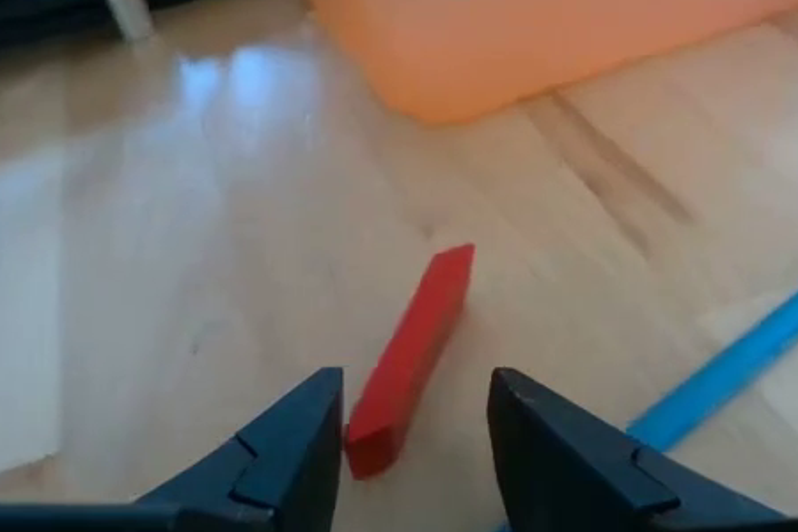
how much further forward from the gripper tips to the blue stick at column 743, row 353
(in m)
roughly 0.012 m
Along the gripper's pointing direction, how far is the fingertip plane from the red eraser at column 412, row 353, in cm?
roughly 1.1 cm
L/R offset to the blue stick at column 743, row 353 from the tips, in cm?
6.8 cm to the right
